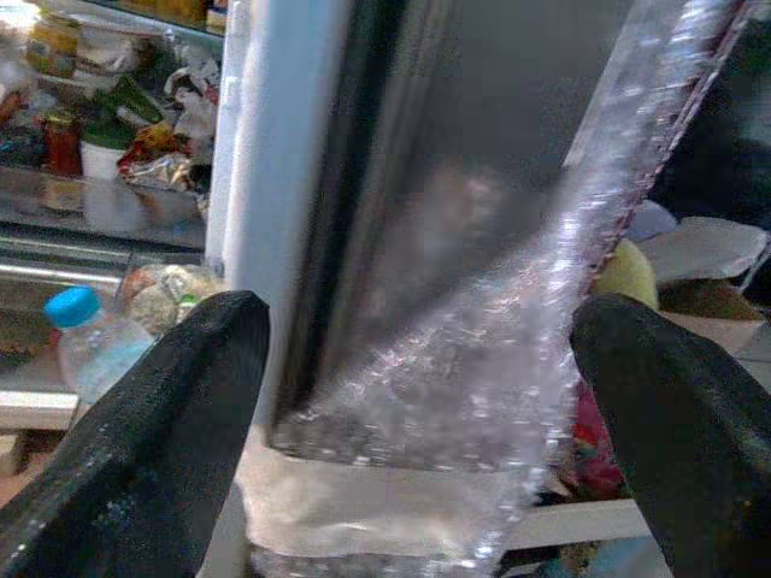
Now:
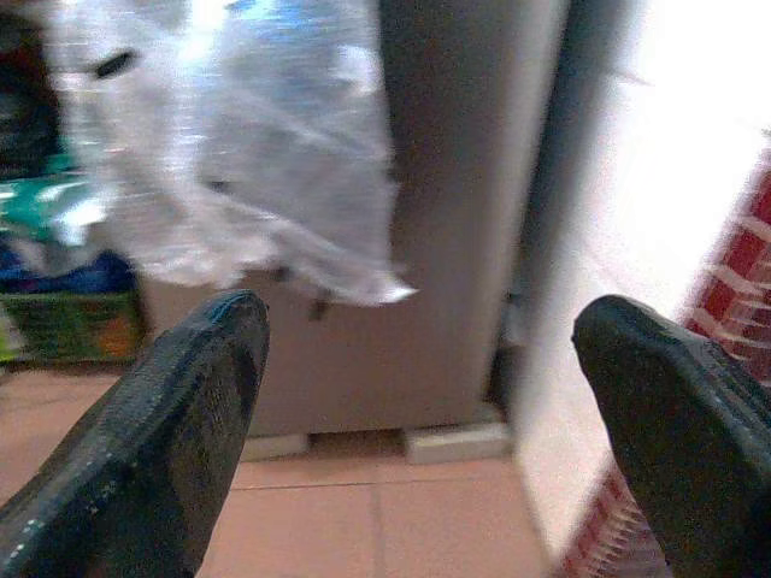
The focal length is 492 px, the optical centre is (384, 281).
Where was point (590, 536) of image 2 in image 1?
out of view
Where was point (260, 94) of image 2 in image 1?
out of view
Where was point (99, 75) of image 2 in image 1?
out of view
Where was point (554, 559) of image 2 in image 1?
out of view
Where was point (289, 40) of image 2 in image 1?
out of view
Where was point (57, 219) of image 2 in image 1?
out of view
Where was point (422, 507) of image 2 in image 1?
hidden
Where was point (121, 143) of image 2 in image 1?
out of view
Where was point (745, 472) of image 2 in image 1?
on the gripper
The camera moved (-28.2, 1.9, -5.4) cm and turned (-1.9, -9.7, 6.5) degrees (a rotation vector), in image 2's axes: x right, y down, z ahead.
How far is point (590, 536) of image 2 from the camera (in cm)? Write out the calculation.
Same point in image 1: out of view, so can't triangulate
Estimated depth ≈ 67.5 cm
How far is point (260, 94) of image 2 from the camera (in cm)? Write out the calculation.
Same point in image 1: out of view, so can't triangulate
Estimated depth ≈ 53.5 cm
